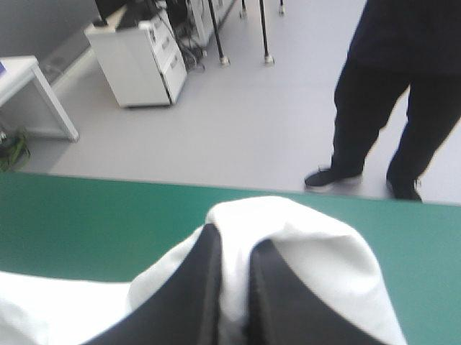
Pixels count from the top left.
the white drawer cabinet at x=140, y=60 est. width - 0.53m
line length the white drawer cabinet at x=140, y=60 to the plain white desk at x=29, y=80 - 0.63m
